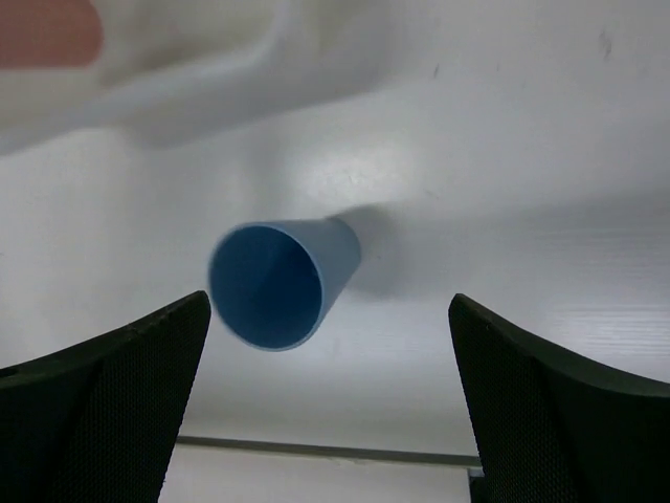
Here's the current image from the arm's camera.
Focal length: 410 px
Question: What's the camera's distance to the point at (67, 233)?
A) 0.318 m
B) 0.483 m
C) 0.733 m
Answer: B

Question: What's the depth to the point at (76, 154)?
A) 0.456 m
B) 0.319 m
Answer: A

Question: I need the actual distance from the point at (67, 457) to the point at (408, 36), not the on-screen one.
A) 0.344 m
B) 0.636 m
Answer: A

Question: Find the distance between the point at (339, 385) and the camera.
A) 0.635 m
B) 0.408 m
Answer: B

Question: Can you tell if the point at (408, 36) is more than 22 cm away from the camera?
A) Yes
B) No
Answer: A

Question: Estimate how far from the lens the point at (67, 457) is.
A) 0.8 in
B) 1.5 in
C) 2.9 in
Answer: C

